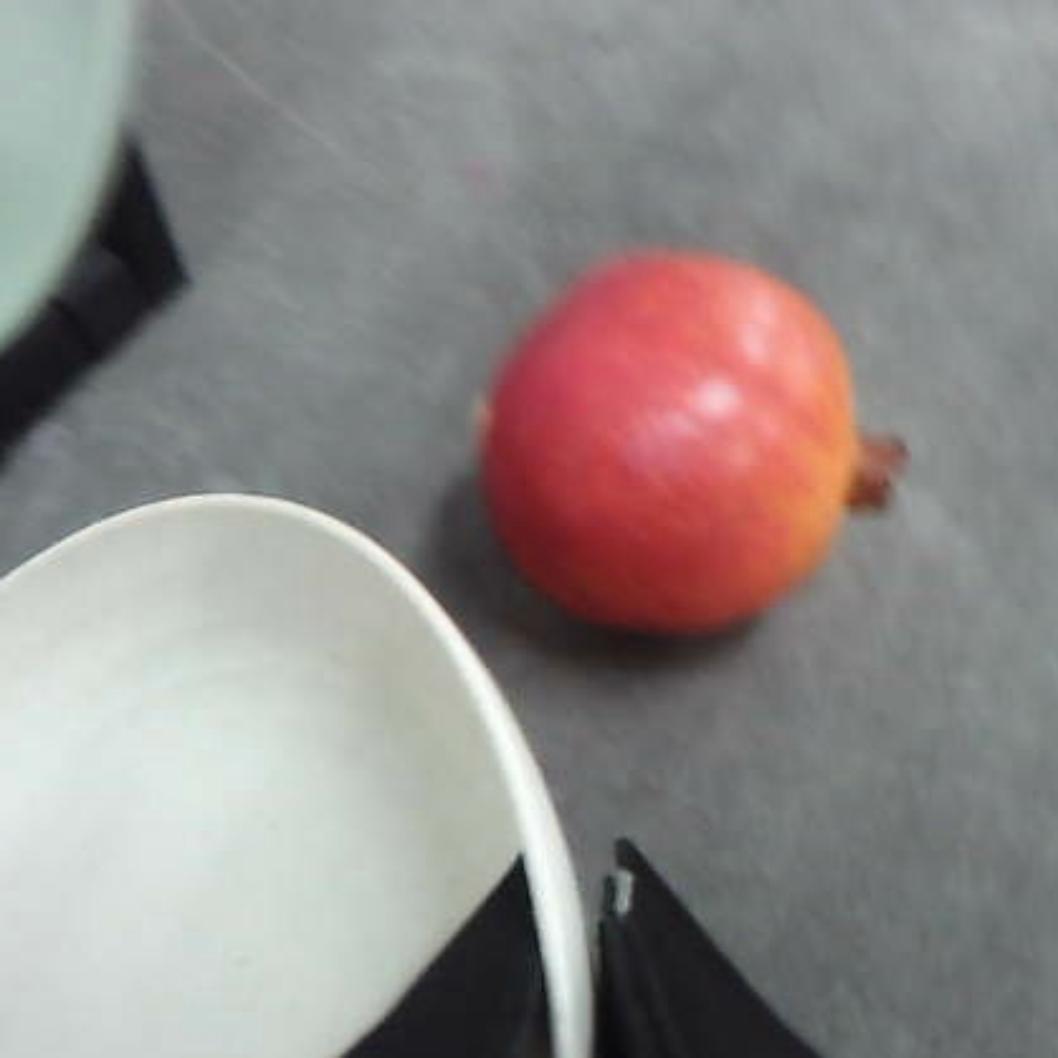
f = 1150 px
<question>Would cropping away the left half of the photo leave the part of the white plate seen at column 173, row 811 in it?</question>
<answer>No</answer>
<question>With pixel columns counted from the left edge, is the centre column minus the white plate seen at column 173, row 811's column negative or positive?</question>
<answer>Positive</answer>
